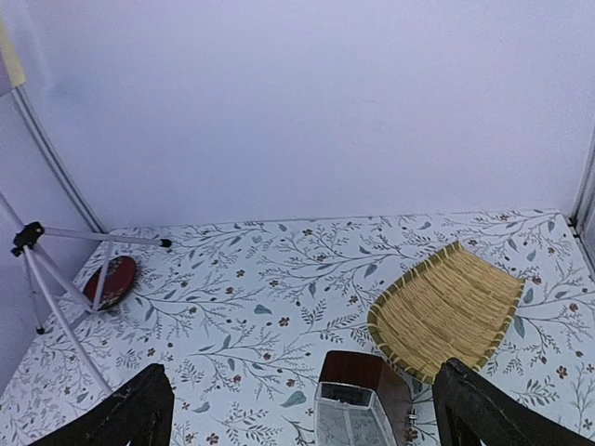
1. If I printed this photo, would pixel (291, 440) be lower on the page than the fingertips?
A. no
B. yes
B
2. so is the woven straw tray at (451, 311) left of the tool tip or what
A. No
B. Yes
A
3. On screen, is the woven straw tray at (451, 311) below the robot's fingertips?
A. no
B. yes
A
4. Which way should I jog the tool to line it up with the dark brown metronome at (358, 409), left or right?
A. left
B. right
B
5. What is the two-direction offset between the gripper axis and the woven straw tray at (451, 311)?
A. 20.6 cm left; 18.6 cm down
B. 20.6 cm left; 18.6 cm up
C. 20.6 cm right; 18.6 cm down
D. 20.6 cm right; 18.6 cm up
C
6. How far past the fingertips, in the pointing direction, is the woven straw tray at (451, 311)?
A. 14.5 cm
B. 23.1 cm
B
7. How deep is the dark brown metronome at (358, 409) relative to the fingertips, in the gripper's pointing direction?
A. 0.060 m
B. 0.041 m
B
